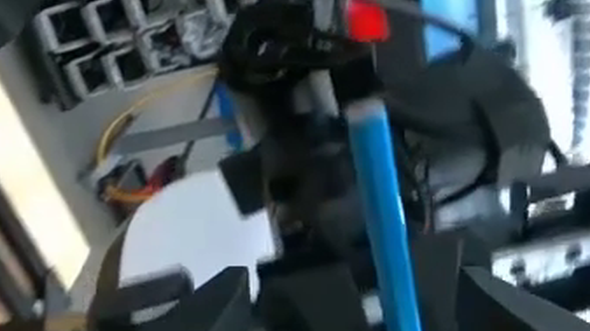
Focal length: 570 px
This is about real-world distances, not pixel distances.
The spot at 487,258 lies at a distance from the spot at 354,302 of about 0.057 m.
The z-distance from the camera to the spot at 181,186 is 0.400 m.
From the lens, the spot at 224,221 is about 0.372 m away.
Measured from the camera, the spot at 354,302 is 0.158 m away.
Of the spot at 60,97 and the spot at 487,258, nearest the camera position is the spot at 487,258.
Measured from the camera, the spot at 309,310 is 0.159 m away.
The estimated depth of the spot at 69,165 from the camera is 2.211 m.
